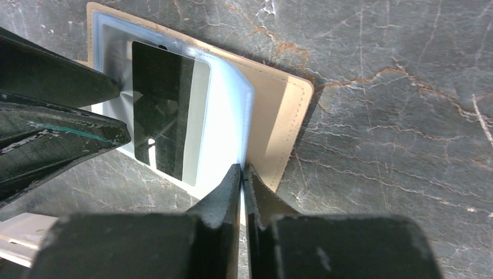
The tan wallet lies to the gripper's right.
The z-distance from the camera to the tan wallet is 5 inches.
